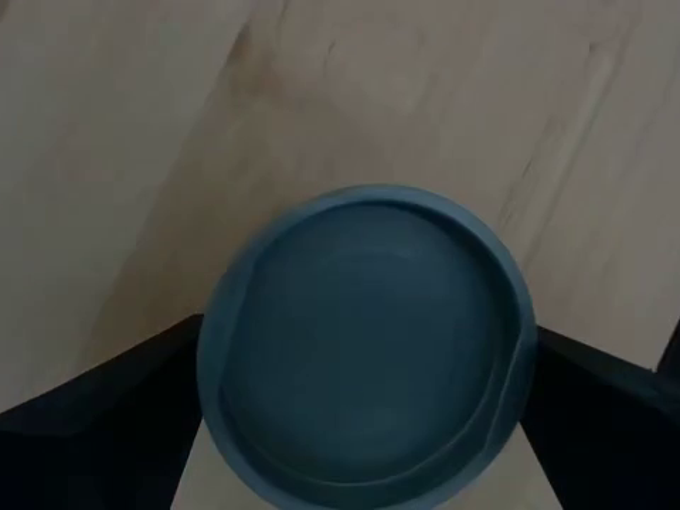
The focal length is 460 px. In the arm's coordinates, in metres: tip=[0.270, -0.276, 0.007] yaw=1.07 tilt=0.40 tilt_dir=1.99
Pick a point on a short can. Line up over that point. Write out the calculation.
Short can: at (369, 347)
Spot straight below the gripper: (363, 339)
Error right in the picture ≈ -0.004 m
Error up in the picture ≈ 0.001 m
Picture right, in the arm's axes = (cos(yaw), sin(yaw)) = (cos(1.07), sin(1.07)) = (0.480, 0.877)
Picture up, in the arm's axes = (-sin(yaw), cos(yaw)) = (-0.877, 0.480)
Move = error right · picture right + error up · picture up = -0.004 · (0.480, 0.877) + 0.001 · (-0.877, 0.480) = (-0.003, -0.003) m
New position = tip + move = (0.270, -0.276) + (-0.003, -0.003) = (0.267, -0.279) m
Length of the move = √((-0.003)² + (-0.003)²) = 0.004 m
Lined up to begin with (within 0.02 m)? 0.004 < 0.02, so yes
